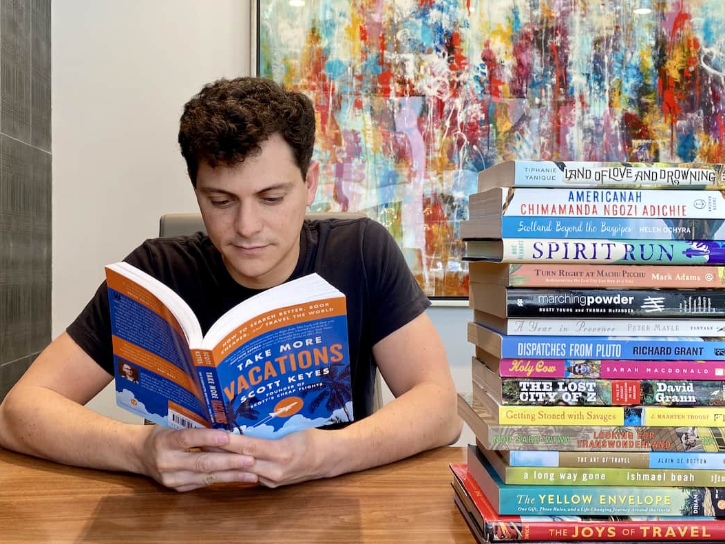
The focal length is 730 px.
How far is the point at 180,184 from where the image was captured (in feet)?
8.13

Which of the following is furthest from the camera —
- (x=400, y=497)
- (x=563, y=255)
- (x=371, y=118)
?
(x=371, y=118)

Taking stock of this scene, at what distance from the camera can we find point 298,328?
0.76m

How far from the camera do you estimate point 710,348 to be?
2.34 feet

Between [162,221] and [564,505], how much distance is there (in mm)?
1150

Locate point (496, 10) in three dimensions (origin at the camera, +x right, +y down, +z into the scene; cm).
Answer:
(44, -87, 246)

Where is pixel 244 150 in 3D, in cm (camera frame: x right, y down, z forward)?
(-18, -19, 111)

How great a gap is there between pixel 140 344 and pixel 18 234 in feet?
5.17

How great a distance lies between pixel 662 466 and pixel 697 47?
218cm

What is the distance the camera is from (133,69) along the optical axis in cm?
244

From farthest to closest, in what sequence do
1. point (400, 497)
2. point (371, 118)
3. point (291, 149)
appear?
point (371, 118) > point (291, 149) > point (400, 497)

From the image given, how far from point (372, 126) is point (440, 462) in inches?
63.0

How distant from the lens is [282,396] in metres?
0.79

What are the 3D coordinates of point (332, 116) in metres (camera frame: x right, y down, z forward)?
(-0.10, -0.52, 2.44)

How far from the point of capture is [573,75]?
2478 millimetres

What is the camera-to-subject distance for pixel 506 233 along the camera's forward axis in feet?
2.29

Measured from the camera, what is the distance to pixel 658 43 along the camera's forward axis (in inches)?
97.7

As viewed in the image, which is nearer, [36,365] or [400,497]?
[400,497]

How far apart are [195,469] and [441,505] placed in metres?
0.29

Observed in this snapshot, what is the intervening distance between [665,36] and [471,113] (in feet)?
2.27

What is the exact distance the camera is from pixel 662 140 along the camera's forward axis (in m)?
2.49

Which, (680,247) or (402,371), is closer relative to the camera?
(680,247)

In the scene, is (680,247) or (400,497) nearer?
(680,247)
